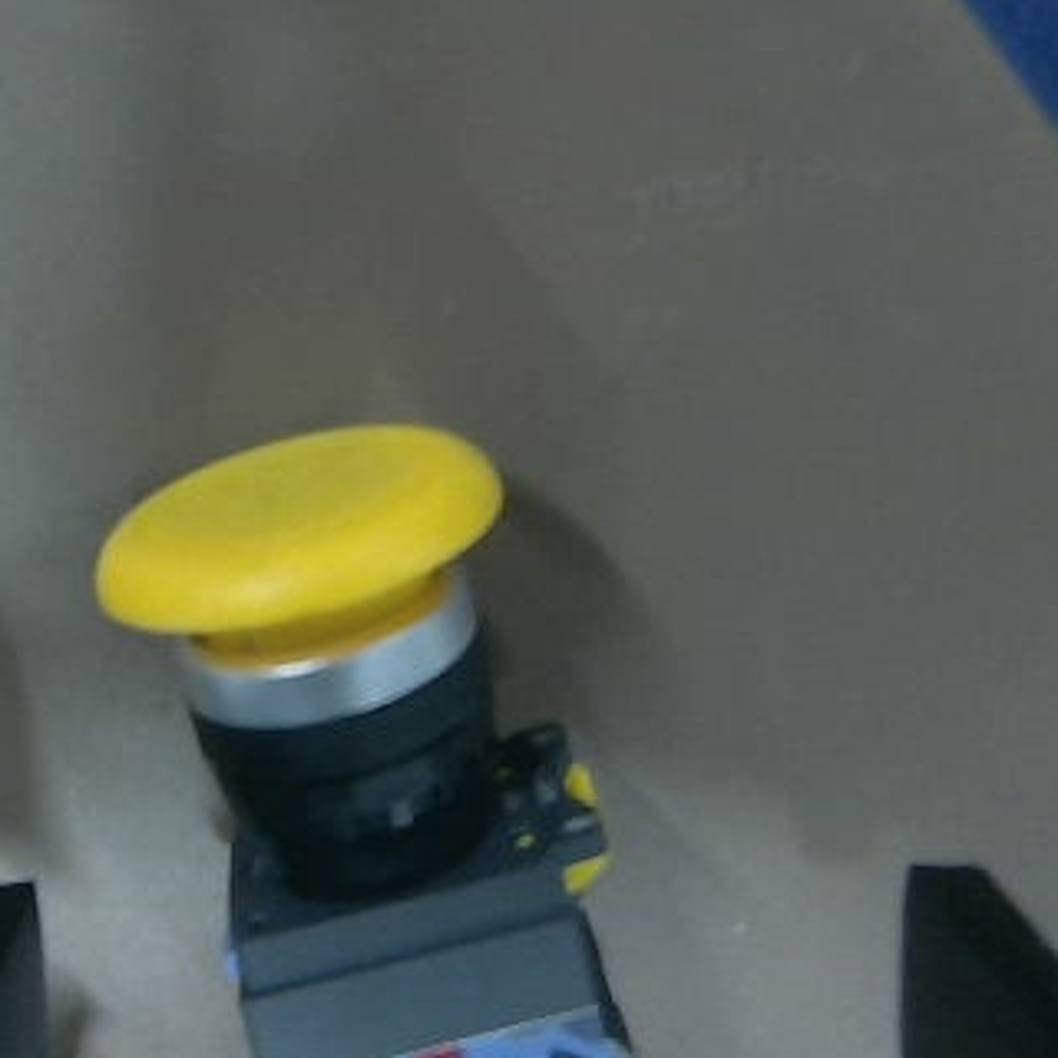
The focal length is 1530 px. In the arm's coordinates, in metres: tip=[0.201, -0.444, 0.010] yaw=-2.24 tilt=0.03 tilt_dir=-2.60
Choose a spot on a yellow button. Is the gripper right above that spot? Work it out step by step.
Yellow button: pixel (338, 524)
Going straight down, the gripper lands at: (461, 922)
Error right in the image ≈ -0.012 m
Error up in the image ≈ 0.047 m
Image right, in the arm's axes = (cos(yaw), sin(yaw)) = (cos(-2.24), sin(-2.24)) = (-0.620, -0.784)
Image up, in the arm's axes = (-sin(yaw), cos(yaw)) = (0.784, -0.620)
Move = error right · image right + error up · image up = -0.012 · (-0.620, -0.784) + 0.047 · (0.784, -0.620) = (0.044, -0.020) m
Target = tip + move = (0.201, -0.444) + (0.044, -0.020) = (0.245, -0.464) m
Length of the move = √(0.044² + (-0.020)²) = 0.048 m
Lined up (within 0.02 m)? 0.048 ≥ 0.02, so no
